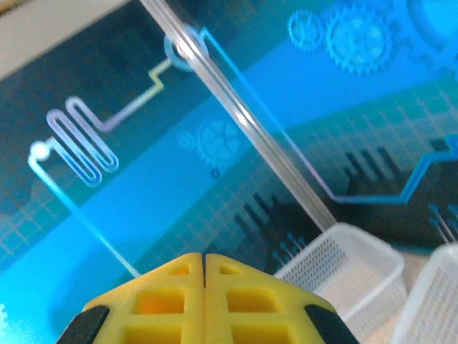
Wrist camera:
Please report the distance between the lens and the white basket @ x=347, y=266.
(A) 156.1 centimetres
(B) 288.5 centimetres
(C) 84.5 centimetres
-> (C)
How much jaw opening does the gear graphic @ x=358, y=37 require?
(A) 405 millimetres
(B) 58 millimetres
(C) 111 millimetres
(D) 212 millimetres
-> (C)
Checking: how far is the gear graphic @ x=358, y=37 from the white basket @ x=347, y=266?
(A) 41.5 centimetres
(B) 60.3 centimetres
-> (B)
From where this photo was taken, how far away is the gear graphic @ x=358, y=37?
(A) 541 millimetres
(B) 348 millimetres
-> (A)
